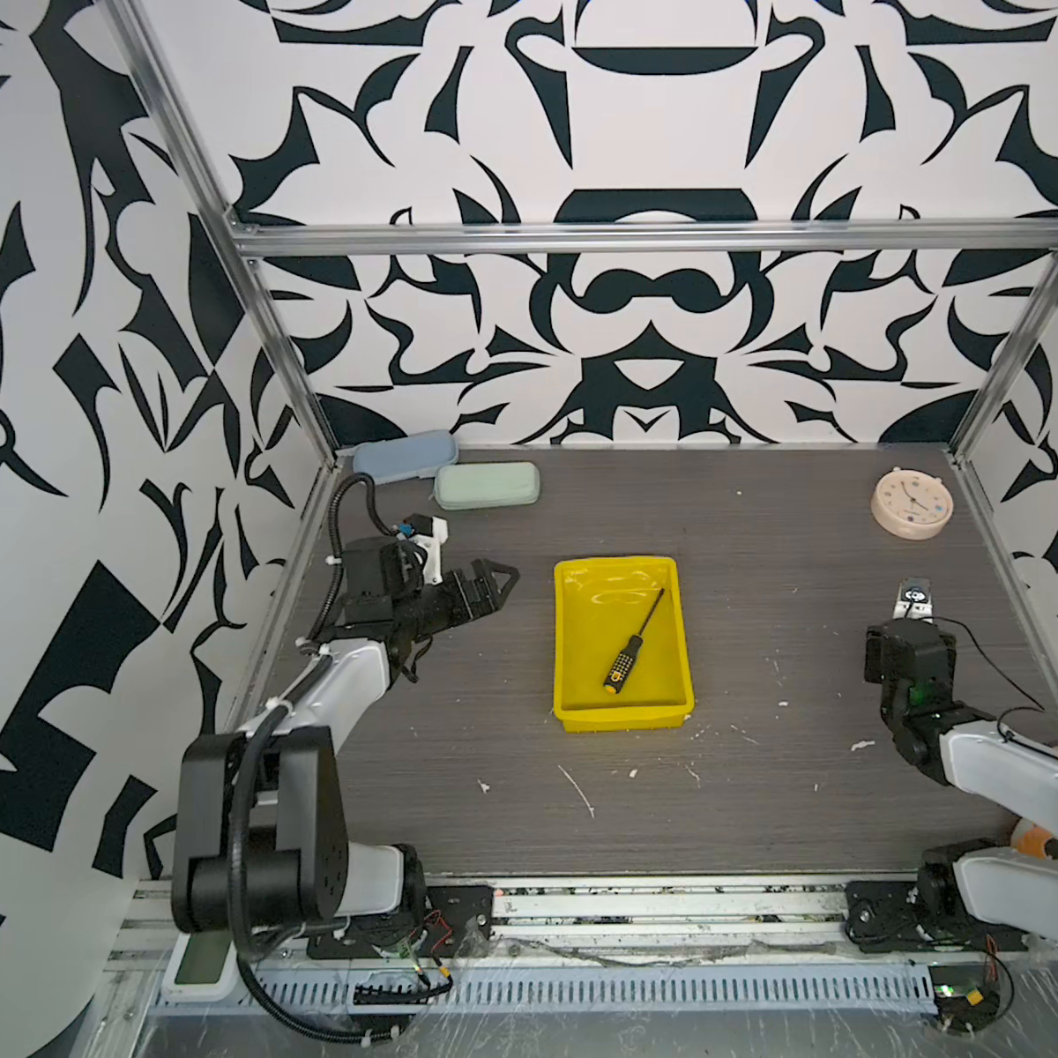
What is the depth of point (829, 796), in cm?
85.0
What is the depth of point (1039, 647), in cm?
103.6
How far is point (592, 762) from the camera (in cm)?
87.7
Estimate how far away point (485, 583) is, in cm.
80.0
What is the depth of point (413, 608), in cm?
76.6
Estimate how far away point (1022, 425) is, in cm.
111.0
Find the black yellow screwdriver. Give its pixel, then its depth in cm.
(621, 666), 93.0 cm
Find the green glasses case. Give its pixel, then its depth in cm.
(458, 488), 114.5 cm
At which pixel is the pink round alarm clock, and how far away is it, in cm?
(911, 504), 112.2 cm
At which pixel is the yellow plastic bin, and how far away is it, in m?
(624, 659), 0.933 m
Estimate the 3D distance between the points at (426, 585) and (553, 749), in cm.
28.5
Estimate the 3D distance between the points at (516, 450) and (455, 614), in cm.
50.4
